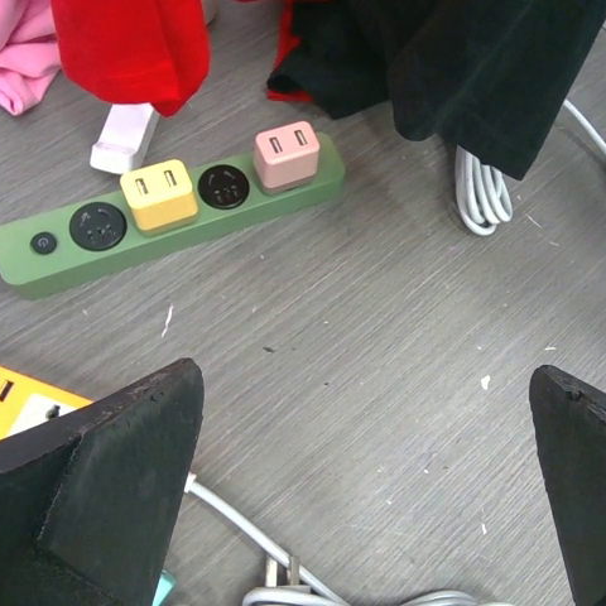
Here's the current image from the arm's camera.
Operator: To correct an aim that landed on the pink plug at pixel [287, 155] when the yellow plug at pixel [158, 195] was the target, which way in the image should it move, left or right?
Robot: Left
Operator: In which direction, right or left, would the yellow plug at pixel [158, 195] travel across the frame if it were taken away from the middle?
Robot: Left
